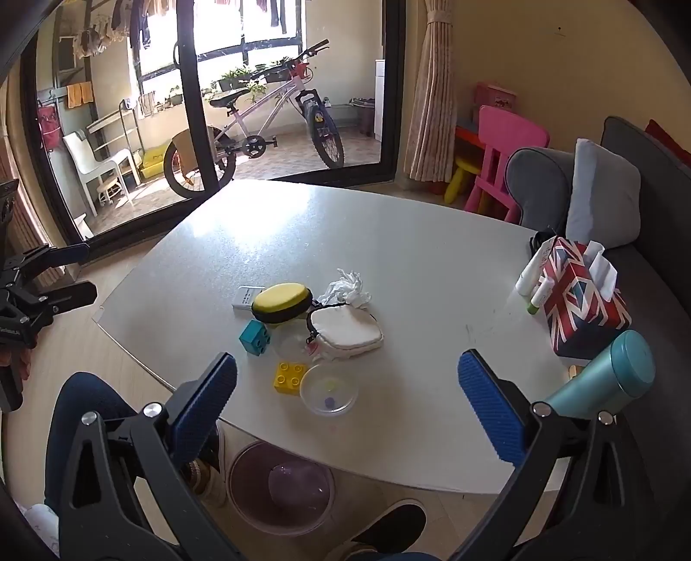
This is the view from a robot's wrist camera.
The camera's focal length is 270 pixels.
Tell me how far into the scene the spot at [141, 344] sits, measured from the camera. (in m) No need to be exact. About 0.32 meters
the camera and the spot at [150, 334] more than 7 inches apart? Yes
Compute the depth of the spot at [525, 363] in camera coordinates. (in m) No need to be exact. About 0.28 meters
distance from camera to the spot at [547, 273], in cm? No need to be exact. About 33 centimeters
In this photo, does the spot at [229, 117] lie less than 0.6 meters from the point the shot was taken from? No
